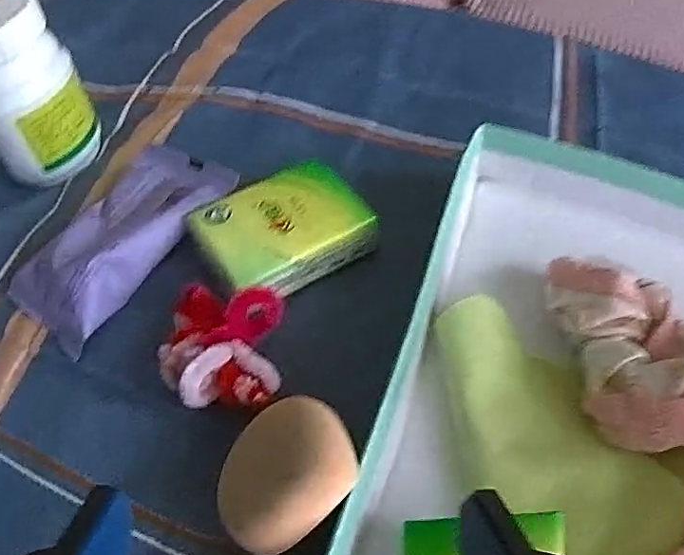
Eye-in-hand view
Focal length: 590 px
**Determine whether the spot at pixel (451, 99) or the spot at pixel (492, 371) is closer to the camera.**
the spot at pixel (492, 371)

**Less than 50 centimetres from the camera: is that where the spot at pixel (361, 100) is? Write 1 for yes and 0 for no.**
1

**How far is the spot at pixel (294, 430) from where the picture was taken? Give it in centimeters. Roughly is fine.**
about 17 centimetres

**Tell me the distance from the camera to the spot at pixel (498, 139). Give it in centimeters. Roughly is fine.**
about 24 centimetres

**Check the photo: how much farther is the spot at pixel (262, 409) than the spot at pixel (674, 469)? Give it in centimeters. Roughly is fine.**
about 4 centimetres

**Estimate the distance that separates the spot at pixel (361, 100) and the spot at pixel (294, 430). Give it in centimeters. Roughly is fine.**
about 20 centimetres

